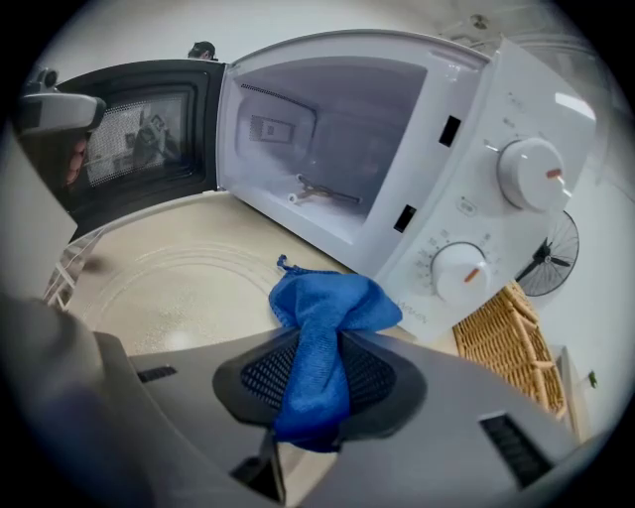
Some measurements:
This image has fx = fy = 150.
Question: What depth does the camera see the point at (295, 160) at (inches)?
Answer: Around 14.7 inches.

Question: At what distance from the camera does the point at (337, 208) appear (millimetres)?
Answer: Its depth is about 260 millimetres.

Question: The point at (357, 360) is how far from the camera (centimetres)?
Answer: Depth: 7.9 centimetres.

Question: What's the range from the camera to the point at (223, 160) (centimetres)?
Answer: That's 22.4 centimetres.

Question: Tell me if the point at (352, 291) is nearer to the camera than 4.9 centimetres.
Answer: No

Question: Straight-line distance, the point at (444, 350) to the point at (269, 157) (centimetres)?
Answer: About 48.5 centimetres.

